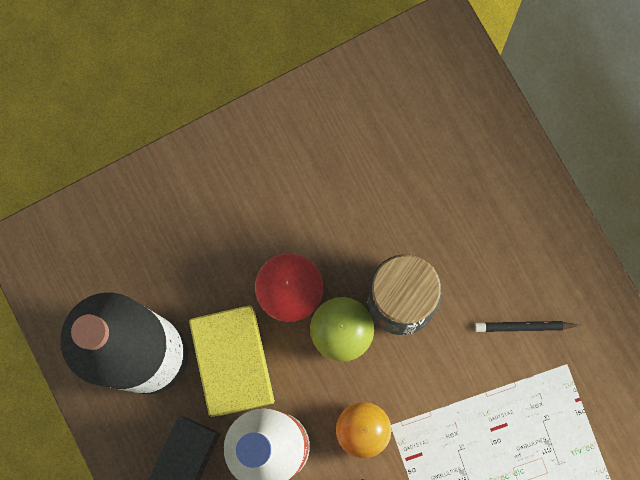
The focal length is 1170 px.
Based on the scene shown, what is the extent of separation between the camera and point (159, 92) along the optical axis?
6.625 feet

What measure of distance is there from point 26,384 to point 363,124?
2.878 ft

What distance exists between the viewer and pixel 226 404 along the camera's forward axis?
1276mm

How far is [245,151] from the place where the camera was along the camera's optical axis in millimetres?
1360

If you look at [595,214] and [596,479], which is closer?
[596,479]

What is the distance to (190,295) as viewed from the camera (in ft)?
4.378

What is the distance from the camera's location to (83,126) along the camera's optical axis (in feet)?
6.605

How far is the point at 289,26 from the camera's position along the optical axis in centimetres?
203.2

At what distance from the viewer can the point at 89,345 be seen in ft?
3.333

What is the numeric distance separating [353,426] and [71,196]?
42.4cm

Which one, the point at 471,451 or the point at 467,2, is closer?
the point at 471,451

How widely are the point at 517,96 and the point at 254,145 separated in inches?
12.30

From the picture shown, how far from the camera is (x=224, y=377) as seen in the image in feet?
4.201

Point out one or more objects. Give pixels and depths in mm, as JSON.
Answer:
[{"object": "bottle", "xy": [266, 446], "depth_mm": 1007}]

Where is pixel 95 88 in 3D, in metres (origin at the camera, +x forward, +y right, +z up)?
(2.024, -0.389, 0.263)

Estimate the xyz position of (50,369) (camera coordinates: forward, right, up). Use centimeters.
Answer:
(132.5, -30.6, -14.7)

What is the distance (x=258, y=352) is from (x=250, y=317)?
40mm

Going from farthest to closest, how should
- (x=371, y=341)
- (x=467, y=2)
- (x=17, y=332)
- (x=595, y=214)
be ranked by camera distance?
(x=17, y=332)
(x=595, y=214)
(x=467, y=2)
(x=371, y=341)
